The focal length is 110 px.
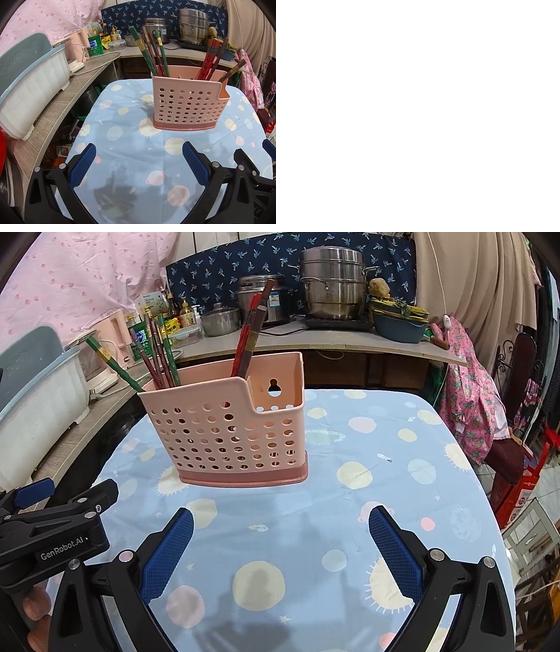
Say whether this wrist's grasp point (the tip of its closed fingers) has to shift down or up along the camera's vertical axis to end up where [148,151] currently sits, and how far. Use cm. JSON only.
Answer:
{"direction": "down", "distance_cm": 5.6}

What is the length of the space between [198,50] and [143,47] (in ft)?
2.726

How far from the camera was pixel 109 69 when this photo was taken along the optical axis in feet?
2.249

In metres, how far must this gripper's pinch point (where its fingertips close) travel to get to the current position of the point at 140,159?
0.115

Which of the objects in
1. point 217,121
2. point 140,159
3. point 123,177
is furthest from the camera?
point 217,121

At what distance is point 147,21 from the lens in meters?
0.667

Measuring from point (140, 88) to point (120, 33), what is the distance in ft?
3.531

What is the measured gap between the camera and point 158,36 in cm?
17.6

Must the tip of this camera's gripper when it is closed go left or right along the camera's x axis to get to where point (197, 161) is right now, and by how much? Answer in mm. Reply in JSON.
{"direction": "right", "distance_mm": 51}

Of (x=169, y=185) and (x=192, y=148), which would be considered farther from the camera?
(x=169, y=185)

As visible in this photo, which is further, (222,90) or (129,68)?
(129,68)

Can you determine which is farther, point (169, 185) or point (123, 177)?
point (123, 177)

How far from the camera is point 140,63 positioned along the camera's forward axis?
77.1 cm

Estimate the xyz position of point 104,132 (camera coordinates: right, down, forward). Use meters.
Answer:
(-0.095, 0.058, 0.281)

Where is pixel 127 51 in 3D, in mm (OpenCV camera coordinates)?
(-83, -453, 703)

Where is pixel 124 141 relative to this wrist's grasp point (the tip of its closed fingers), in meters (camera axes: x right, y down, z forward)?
(-0.034, 0.040, 0.125)

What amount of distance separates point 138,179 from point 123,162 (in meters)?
0.051

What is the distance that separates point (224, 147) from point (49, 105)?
23.20 inches

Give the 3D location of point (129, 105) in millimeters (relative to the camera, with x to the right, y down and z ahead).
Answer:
(-30, -21, 345)

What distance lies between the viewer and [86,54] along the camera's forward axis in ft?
2.004

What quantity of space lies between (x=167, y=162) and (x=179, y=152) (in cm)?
3.9

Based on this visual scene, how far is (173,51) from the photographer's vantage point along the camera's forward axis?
62.5 cm

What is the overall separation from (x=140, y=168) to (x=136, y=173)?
0.015m

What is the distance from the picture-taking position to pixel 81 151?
0.799 feet

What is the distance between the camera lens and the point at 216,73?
0.622 feet

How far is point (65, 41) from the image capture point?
37.8 centimetres

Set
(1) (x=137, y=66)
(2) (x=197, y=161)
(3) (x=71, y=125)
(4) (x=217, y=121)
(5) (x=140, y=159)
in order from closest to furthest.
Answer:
(2) (x=197, y=161)
(5) (x=140, y=159)
(4) (x=217, y=121)
(3) (x=71, y=125)
(1) (x=137, y=66)
